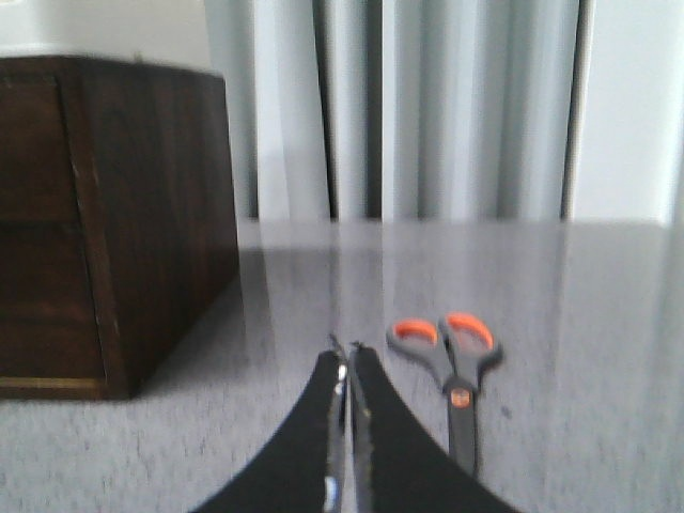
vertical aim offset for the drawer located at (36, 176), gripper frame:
0.6 cm up
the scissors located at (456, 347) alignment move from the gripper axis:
7.9 cm to the right; 12.3 cm down
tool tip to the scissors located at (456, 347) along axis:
21.4 cm
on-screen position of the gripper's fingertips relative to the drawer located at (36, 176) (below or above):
Below
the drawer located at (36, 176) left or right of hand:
Left
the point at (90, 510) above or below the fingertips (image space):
Below
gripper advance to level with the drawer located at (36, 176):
17.9 cm
